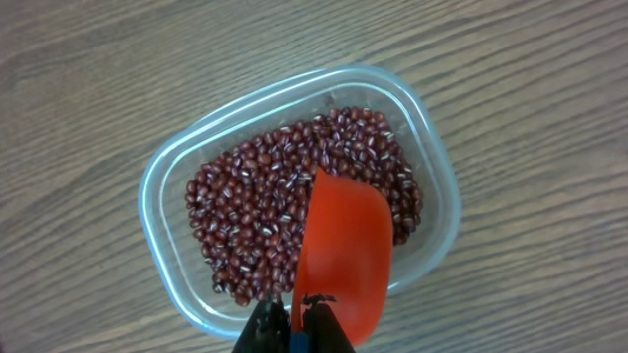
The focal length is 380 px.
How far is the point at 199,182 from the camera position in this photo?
0.735ft

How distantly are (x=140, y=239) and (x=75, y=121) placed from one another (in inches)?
3.95

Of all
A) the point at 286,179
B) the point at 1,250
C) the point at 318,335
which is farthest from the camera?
the point at 1,250

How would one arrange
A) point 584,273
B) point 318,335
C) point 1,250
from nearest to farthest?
point 318,335
point 584,273
point 1,250

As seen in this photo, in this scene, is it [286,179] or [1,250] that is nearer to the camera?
[286,179]

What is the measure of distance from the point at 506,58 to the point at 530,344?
0.191 m

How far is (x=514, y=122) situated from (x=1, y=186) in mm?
374

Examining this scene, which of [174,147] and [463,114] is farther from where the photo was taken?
[463,114]

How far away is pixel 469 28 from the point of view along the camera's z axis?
10.27 inches

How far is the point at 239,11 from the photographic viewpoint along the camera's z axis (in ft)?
0.891

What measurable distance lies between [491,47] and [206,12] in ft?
0.654

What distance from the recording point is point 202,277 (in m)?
0.216

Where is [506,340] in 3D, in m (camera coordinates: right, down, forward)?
(0.128, 0.110, 0.255)

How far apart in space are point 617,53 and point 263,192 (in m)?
0.247

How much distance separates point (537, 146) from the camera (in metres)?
0.256

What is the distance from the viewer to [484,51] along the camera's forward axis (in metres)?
0.260

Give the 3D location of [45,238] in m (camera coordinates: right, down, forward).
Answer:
(-0.201, 0.046, 0.279)

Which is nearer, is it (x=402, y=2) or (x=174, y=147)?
(x=174, y=147)

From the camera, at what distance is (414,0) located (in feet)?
0.866

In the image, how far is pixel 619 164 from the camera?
25.2cm

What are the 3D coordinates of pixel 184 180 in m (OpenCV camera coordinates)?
(-0.076, 0.002, 0.222)

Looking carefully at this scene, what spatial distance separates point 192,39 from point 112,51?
0.061 meters

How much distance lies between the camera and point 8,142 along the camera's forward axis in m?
0.282
